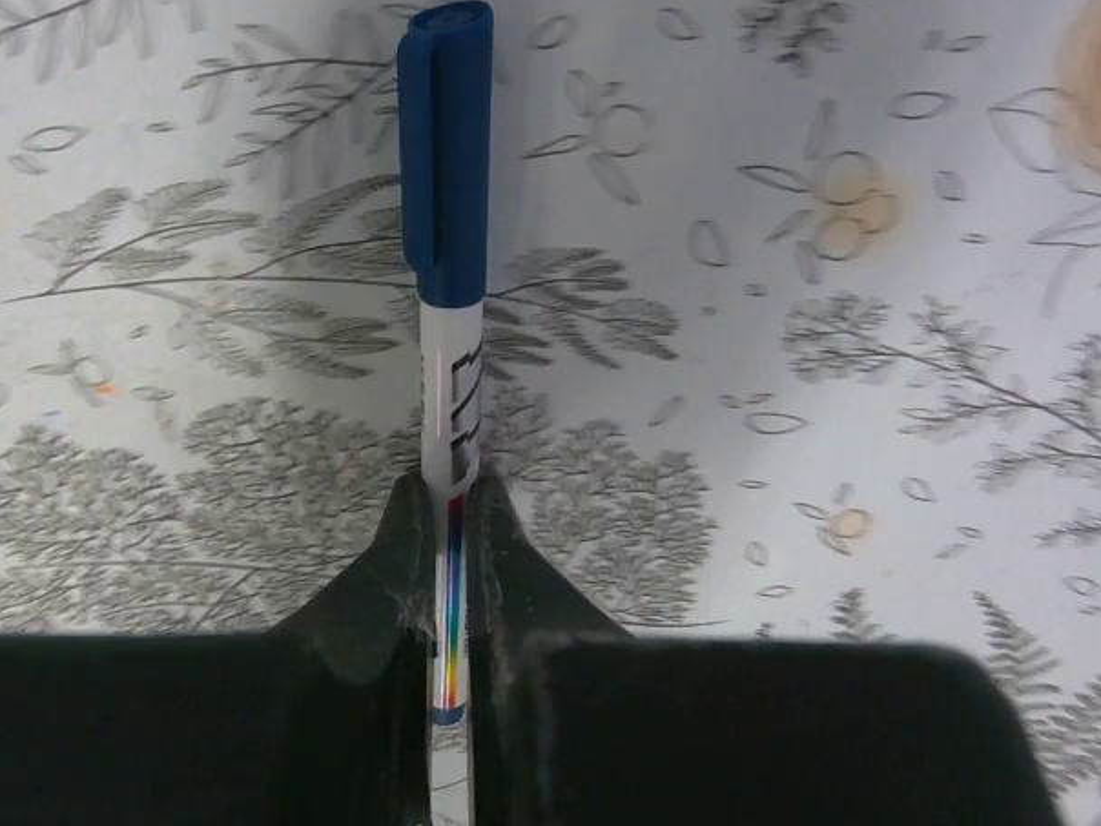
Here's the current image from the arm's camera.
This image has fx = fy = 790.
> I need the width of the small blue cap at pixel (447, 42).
Somewhere near 1.3 centimetres.
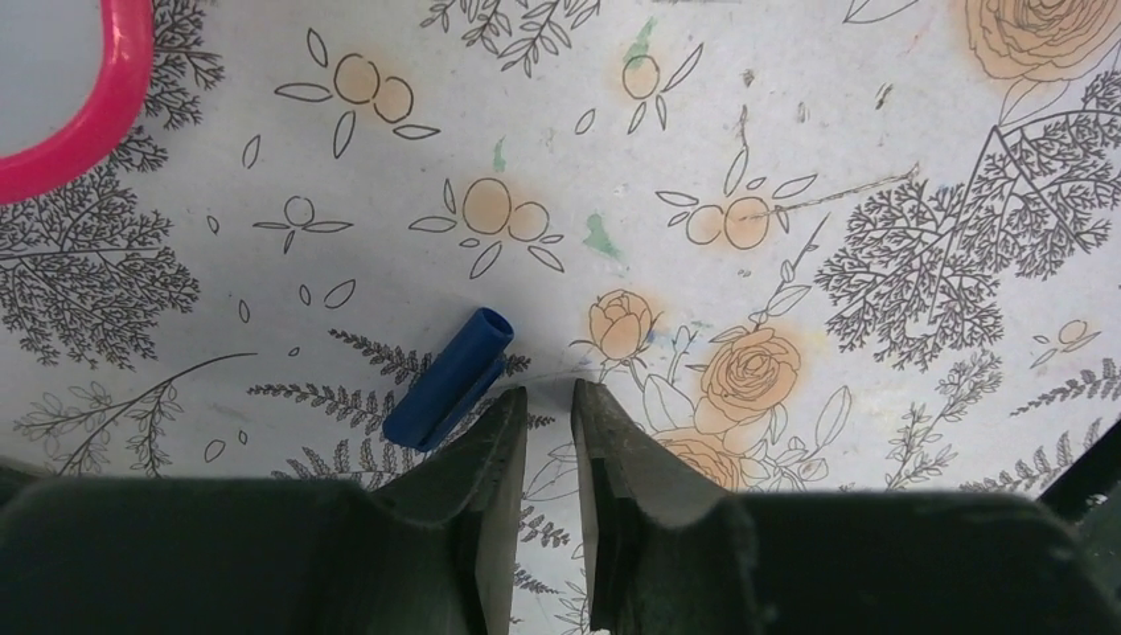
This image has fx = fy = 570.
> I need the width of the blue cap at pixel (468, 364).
Somewhere near 1.4 centimetres.
